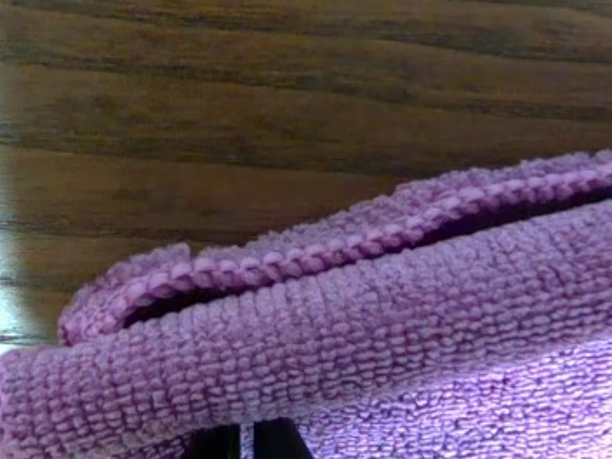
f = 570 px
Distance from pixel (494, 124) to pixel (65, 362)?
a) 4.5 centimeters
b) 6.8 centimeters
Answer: b)
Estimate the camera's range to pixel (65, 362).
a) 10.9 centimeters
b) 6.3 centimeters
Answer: b)
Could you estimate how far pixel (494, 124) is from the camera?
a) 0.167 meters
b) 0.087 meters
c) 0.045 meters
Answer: b)
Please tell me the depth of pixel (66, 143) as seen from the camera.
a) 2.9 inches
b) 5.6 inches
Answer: a)
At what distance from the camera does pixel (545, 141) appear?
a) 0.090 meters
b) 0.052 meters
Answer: a)
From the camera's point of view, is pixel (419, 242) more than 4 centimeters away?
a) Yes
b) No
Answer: a)
